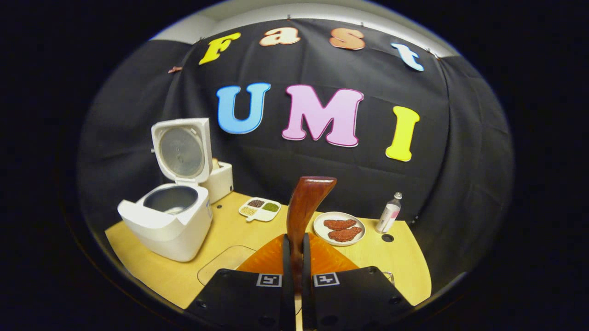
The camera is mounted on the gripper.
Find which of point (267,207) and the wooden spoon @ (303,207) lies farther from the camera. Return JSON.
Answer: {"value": "point (267,207)"}
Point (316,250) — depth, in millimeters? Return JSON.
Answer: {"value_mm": 100}
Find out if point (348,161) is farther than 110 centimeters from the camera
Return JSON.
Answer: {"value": false}
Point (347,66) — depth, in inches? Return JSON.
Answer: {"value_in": 21.5}
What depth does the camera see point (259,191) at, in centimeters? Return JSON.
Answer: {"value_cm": 80.6}
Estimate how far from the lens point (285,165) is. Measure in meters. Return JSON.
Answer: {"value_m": 0.724}
